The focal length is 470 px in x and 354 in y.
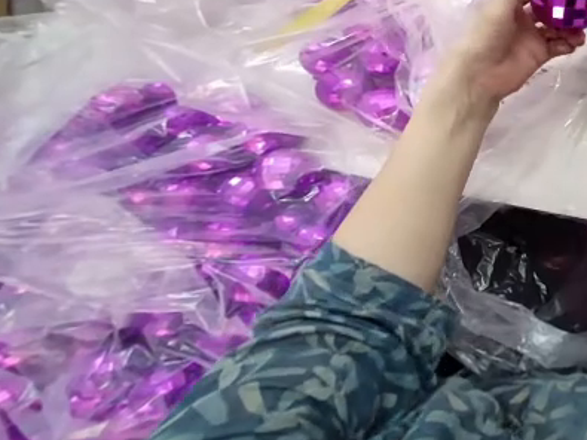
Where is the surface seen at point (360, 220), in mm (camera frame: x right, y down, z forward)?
(39, 4, 353)

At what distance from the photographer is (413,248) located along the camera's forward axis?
34.9 centimetres

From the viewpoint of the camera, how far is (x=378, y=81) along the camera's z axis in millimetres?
458

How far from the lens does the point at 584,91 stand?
339mm

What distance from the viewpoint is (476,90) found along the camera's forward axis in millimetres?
296

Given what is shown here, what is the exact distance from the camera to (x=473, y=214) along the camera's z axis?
419mm

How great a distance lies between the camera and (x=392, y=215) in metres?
0.343

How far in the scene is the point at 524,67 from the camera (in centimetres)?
29.9

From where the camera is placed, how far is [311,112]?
49.8 cm

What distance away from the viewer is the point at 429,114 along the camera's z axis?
315mm

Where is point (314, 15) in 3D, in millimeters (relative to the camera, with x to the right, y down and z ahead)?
(0, -208, 379)
